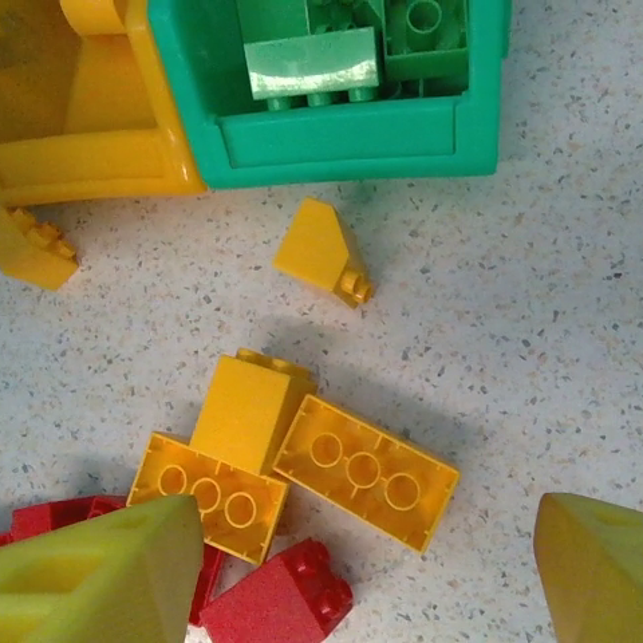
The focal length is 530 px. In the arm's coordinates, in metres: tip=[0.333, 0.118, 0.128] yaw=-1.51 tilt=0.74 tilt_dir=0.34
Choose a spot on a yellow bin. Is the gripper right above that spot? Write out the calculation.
Yellow bin: pixel (52, 107)
Spot straight below the gripper: (436, 491)
Gap right in the picture ~ -0.195 m
Gap up in the picture ~ 0.195 m
Picture right, in the arm's axes = (cos(yaw), sin(yaw)) = (cos(-1.51), sin(-1.51)) = (0.061, -0.998)
Picture up, in the arm's axes = (-sin(yaw), cos(yaw)) = (0.998, 0.061)
Move = gap right * picture right + gap up * picture up = -0.195 * (0.061, -0.998) + 0.195 * (0.998, 0.061) = (0.183, 0.207) m
Goal = tip + move = (0.333, 0.118) + (0.183, 0.207) = (0.516, 0.325) m
Distance to move = sqrt(0.183**2 + 0.207**2) = 0.276 m
Lined up (within 0.02 m)? 0.276 >= 0.02, so no
